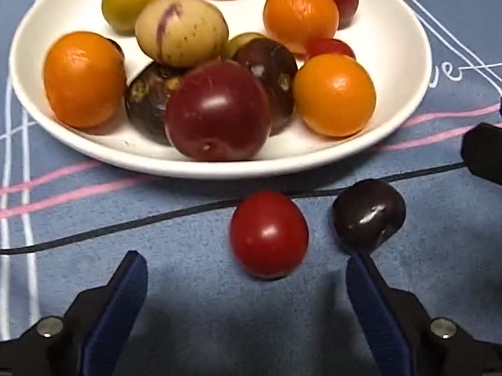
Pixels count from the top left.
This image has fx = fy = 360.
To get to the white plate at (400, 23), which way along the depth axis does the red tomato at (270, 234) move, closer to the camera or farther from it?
farther
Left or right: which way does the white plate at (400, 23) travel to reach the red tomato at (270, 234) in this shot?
left
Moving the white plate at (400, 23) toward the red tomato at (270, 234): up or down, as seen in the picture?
down
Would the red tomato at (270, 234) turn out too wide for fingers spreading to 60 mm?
No.
